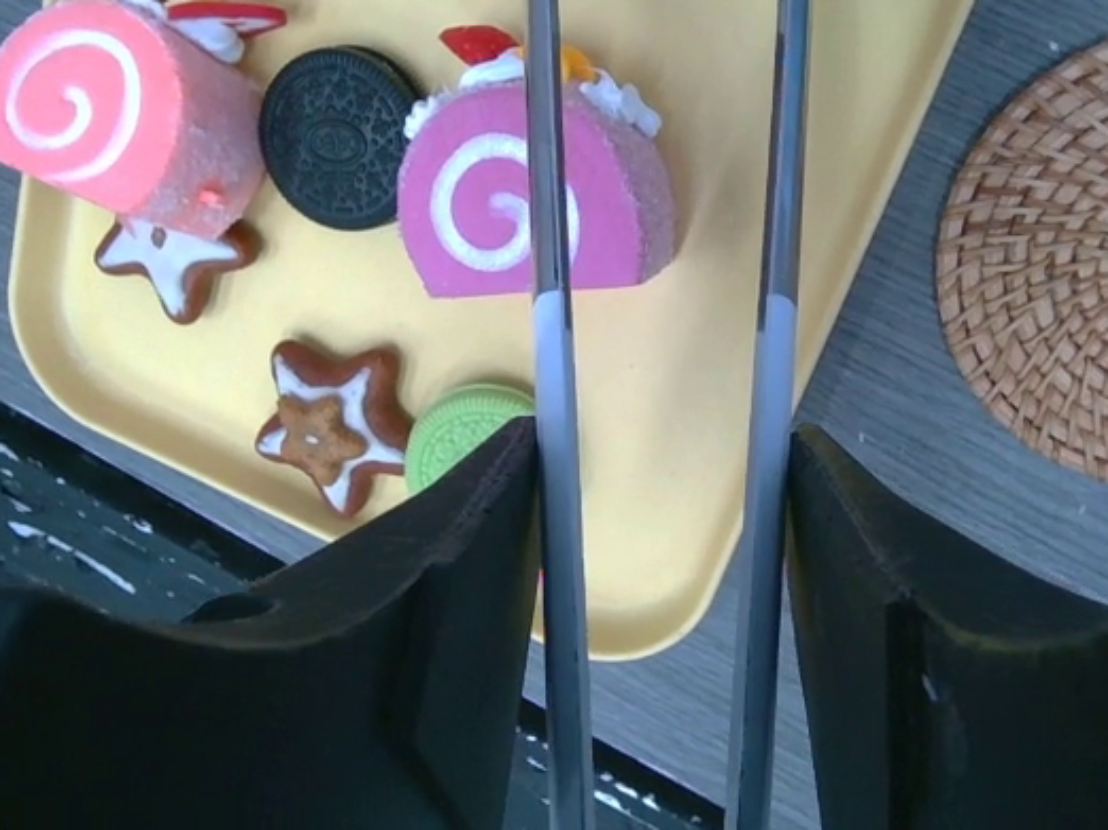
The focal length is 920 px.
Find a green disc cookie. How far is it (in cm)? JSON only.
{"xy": [474, 406], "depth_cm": 24.0}
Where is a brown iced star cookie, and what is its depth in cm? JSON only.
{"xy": [336, 431], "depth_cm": 24.5}
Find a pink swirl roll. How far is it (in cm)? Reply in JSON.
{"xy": [105, 109], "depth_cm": 21.0}
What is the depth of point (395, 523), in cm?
9.9
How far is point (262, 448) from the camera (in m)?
0.26
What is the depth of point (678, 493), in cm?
24.7
